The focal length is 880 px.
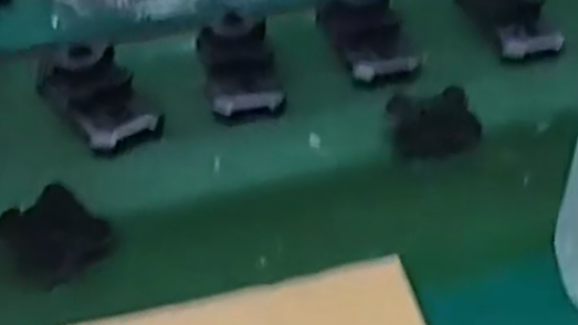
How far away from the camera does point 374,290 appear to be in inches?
19.52

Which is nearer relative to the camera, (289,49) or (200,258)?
(200,258)

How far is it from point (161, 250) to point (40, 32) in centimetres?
29.3

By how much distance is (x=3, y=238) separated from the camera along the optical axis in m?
0.53

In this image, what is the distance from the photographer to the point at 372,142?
620 millimetres

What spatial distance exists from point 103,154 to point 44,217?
3.18 inches

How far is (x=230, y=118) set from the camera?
62.6 centimetres

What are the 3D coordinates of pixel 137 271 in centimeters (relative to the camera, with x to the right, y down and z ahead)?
(-9.1, 6.5, 52.8)

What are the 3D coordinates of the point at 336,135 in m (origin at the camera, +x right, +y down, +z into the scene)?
(0.034, -0.019, 0.622)

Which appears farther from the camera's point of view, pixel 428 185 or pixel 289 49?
pixel 289 49

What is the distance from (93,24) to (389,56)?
0.778ft

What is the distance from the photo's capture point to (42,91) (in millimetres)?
665

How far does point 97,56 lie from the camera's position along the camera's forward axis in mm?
627

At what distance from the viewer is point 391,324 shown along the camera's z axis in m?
0.48

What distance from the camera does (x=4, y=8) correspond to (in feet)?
2.46

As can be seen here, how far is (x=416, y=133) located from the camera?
58.8 cm

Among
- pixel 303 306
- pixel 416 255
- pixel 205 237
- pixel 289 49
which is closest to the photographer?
pixel 303 306

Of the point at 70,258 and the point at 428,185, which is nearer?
the point at 70,258

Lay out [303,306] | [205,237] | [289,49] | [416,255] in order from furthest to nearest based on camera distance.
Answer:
1. [289,49]
2. [416,255]
3. [205,237]
4. [303,306]

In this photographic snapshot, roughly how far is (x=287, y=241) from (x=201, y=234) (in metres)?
0.06

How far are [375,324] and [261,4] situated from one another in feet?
1.16

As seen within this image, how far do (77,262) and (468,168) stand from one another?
26.1 cm

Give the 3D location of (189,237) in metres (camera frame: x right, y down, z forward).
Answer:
(-0.061, 0.046, 0.539)
